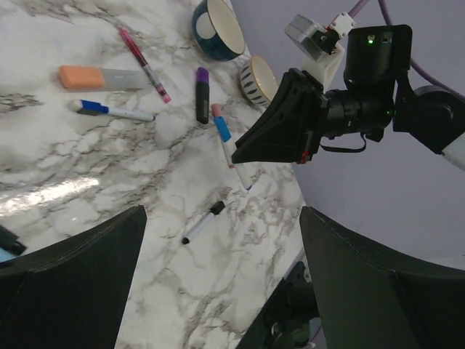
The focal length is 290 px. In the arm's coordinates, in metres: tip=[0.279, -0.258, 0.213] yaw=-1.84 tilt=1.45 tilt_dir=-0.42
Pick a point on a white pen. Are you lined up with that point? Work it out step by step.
White pen: pixel (80, 105)
Spot straight below the gripper: (59, 264)
Gap right in the image ≈ -0.031 m (measured in the arm's xy plane; from this camera angle, the point appears right of the landing spot)
Gap up in the image ≈ 0.158 m
Image right, in the arm's axes = (cos(yaw), sin(yaw)) = (cos(-1.84), sin(-1.84)) = (-0.266, -0.964)
Image up, in the arm's axes = (-sin(yaw), cos(yaw)) = (0.964, -0.266)
Move = gap right · image right + gap up · image up = -0.031 · (-0.266, -0.964) + 0.158 · (0.964, -0.266) = (0.161, -0.012) m
New position = tip + move = (0.279, -0.258) + (0.161, -0.012) = (0.440, -0.270) m
Length of the move = √(0.161² + (-0.012)²) = 0.161 m
Lined up (within 0.02 m)? 0.161 ≥ 0.02, so no
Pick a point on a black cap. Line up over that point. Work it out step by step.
Black cap: pixel (219, 206)
Spot straight below the gripper: (59, 264)
Gap right in the image ≈ 0.202 m
Gap up in the image ≈ 0.122 m
Image right, in the arm's axes = (cos(yaw), sin(yaw)) = (cos(-1.84), sin(-1.84)) = (-0.266, -0.964)
Image up, in the arm's axes = (-sin(yaw), cos(yaw)) = (0.964, -0.266)
Move = gap right · image right + gap up · image up = 0.202 · (-0.266, -0.964) + 0.122 · (0.964, -0.266) = (0.064, -0.227) m
New position = tip + move = (0.279, -0.258) + (0.064, -0.227) = (0.343, -0.485) m
Length of the move = √(0.064² + (-0.227)²) = 0.236 m
Lined up to begin with (within 0.02 m)? 0.236 ≥ 0.02, so no
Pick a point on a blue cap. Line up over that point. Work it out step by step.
Blue cap: pixel (225, 134)
Spot straight below the gripper: (59, 264)
Gap right in the image ≈ 0.110 m
Gap up in the image ≈ 0.163 m
Image right, in the arm's axes = (cos(yaw), sin(yaw)) = (cos(-1.84), sin(-1.84)) = (-0.266, -0.964)
Image up, in the arm's axes = (-sin(yaw), cos(yaw)) = (0.964, -0.266)
Move = gap right · image right + gap up · image up = 0.110 · (-0.266, -0.964) + 0.163 · (0.964, -0.266) = (0.128, -0.149) m
New position = tip + move = (0.279, -0.258) + (0.128, -0.149) = (0.407, -0.407) m
Length of the move = √(0.128² + (-0.149)²) = 0.196 m
Lined up to begin with (within 0.02 m)? 0.196 ≥ 0.02, so no
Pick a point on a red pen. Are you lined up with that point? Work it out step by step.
Red pen: pixel (125, 34)
Spot straight below the gripper: (59, 264)
Gap right in the image ≈ -0.008 m (measured in the arm's xy plane; from this camera angle, the point appears right of the landing spot)
Gap up in the image ≈ 0.309 m
Image right, in the arm's axes = (cos(yaw), sin(yaw)) = (cos(-1.84), sin(-1.84)) = (-0.266, -0.964)
Image up, in the arm's axes = (-sin(yaw), cos(yaw)) = (0.964, -0.266)
Move = gap right · image right + gap up · image up = -0.008 · (-0.266, -0.964) + 0.309 · (0.964, -0.266) = (0.300, -0.074) m
New position = tip + move = (0.279, -0.258) + (0.300, -0.074) = (0.579, -0.332) m
Length of the move = √(0.300² + (-0.074)²) = 0.309 m
Lined up (within 0.02 m)? 0.309 ≥ 0.02, so no
